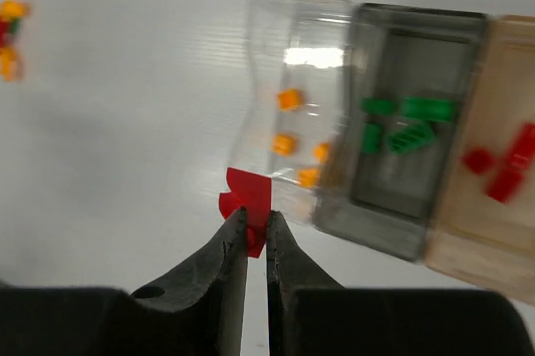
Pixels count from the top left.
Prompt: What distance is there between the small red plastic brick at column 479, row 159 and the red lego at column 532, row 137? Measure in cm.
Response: 3.7

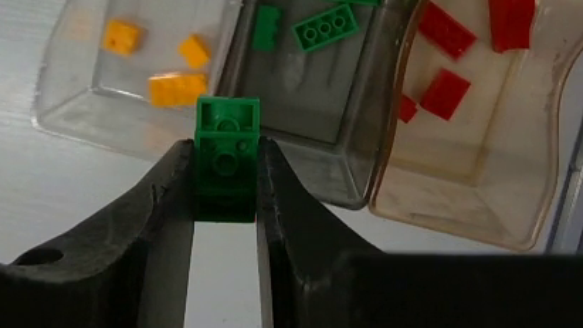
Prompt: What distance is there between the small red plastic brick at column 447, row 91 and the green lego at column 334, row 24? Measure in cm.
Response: 7.1

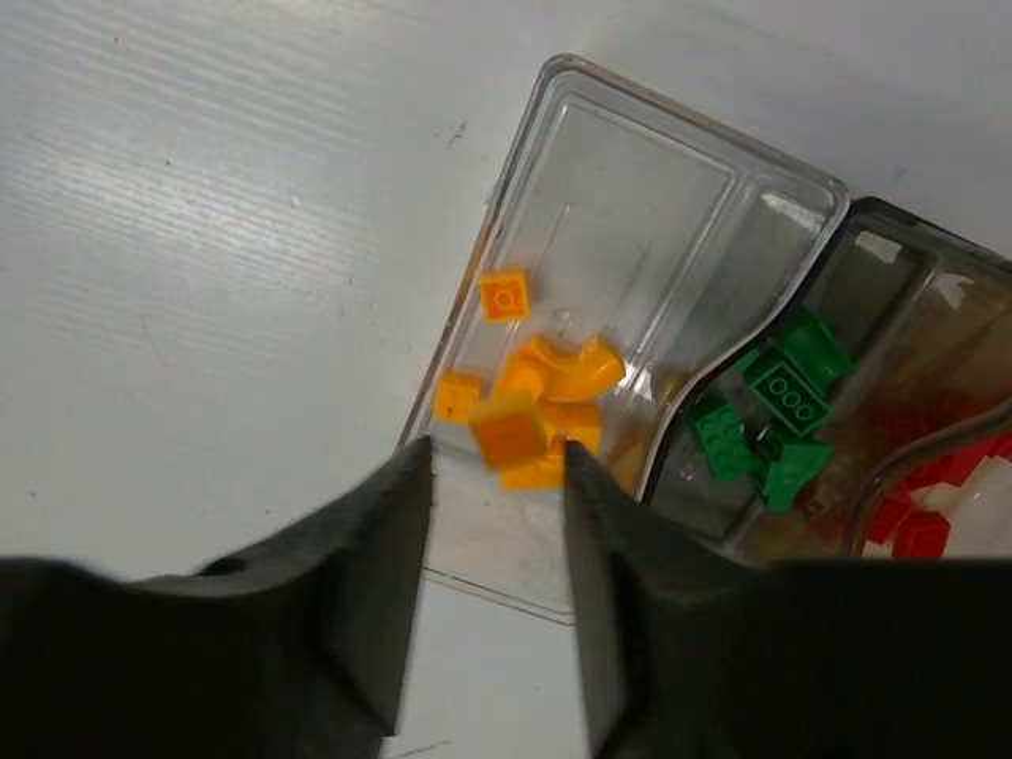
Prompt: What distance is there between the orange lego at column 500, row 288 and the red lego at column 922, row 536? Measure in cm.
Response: 20.8

